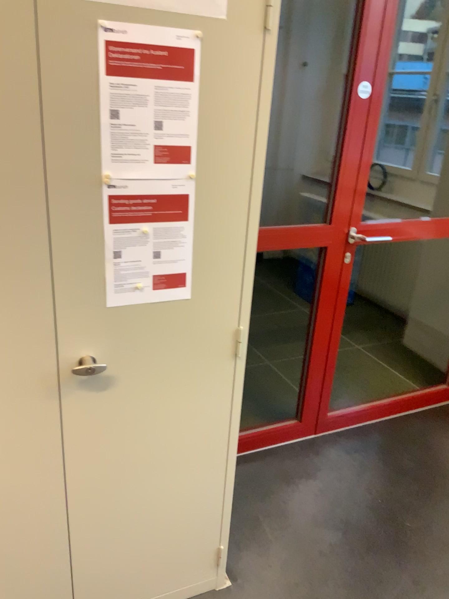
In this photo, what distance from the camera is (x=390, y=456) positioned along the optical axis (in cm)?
244

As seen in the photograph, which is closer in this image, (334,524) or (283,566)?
(283,566)

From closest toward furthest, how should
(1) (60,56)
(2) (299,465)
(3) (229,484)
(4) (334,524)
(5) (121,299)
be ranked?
(1) (60,56), (5) (121,299), (3) (229,484), (4) (334,524), (2) (299,465)

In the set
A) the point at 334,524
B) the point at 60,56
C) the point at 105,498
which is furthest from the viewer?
the point at 334,524

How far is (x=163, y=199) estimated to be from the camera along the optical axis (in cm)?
113

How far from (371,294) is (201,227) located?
3.41 m

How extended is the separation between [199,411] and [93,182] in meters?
0.70

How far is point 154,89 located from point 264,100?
0.86 feet

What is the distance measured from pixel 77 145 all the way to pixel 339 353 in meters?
2.75

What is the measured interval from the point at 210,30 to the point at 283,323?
2.95 meters

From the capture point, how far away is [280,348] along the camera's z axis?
3436 millimetres

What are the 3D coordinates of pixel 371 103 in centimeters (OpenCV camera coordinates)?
(58, -74, 195)

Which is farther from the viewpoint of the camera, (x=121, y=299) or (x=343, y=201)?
(x=343, y=201)

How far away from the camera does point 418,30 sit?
11.9 ft

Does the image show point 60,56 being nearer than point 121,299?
Yes

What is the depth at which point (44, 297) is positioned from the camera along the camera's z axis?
1.11 m

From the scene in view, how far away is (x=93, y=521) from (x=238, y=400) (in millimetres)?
525

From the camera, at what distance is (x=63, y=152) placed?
1.01 metres

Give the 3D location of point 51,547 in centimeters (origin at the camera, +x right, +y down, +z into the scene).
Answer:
(-47, 70, 138)

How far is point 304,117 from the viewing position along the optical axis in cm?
481

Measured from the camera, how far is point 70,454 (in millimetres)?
1287

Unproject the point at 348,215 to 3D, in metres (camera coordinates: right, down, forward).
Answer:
(0.53, -0.33, 2.11)

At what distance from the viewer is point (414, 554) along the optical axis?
1.91 metres
